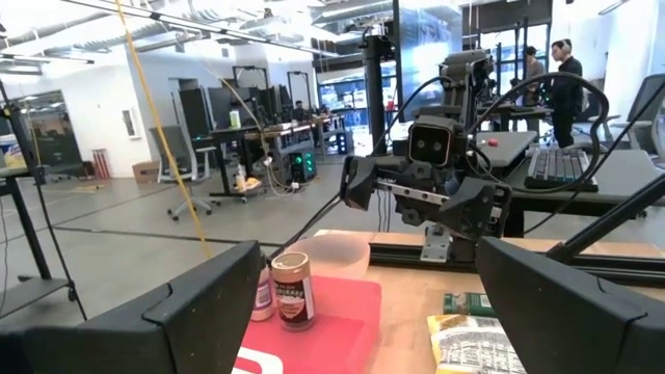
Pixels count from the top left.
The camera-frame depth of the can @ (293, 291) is 51 centimetres.
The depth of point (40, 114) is 591 centimetres.
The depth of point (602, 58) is 449 centimetres.
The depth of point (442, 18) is 125 centimetres.
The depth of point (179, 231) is 358 centimetres.
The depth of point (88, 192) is 553 centimetres.
